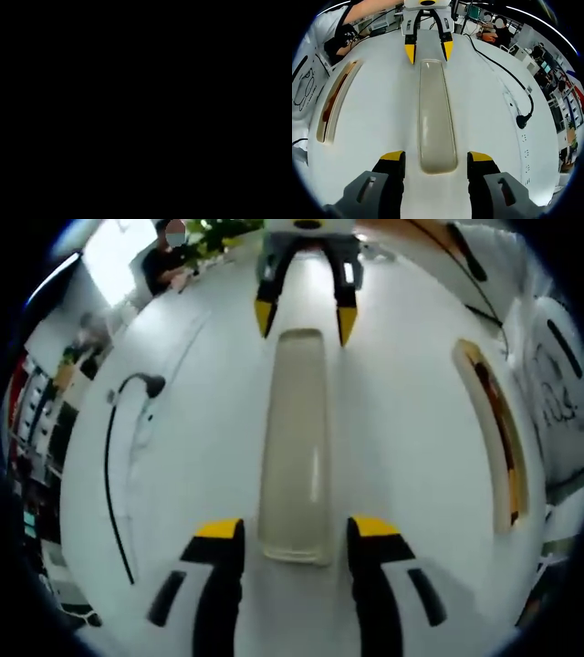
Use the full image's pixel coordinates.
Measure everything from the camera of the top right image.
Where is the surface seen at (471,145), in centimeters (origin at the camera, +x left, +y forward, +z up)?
(-5.7, 14.0, -6.0)

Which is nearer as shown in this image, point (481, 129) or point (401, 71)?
point (481, 129)

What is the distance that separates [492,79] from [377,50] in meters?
0.385

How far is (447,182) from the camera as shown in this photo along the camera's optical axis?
0.354 feet

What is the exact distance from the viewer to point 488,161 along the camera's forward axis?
2.98 inches

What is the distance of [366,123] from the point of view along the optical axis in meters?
0.129

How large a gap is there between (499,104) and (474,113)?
0.084m

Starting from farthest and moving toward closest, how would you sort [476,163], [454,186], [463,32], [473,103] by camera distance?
[463,32], [473,103], [454,186], [476,163]

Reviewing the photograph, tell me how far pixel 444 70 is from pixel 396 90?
0.123 metres

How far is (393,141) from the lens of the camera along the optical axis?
0.126 metres

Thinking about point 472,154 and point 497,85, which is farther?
point 497,85

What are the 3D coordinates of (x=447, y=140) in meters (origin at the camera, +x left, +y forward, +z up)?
(-0.016, 0.139, -0.047)

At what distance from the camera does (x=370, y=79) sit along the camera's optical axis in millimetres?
175

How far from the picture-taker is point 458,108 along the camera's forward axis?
0.557 ft

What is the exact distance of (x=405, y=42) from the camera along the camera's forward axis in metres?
0.154

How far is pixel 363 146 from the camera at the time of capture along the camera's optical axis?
0.362ft

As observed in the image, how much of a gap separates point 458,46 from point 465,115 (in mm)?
296

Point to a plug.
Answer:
(522, 121)
